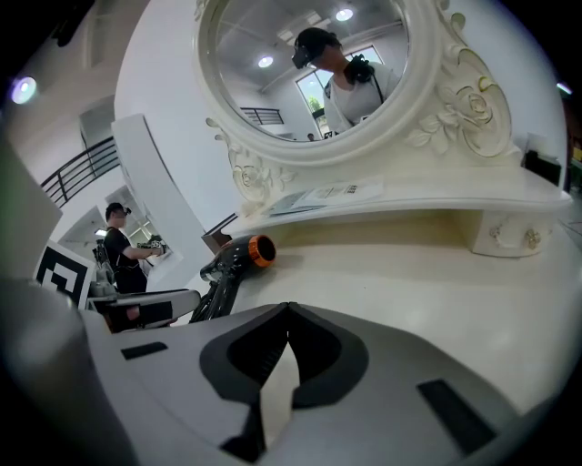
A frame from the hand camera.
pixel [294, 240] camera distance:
341 mm
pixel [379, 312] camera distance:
125 mm
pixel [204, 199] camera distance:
659 mm
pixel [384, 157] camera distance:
185 mm
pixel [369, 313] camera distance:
130 mm
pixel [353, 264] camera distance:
201 mm
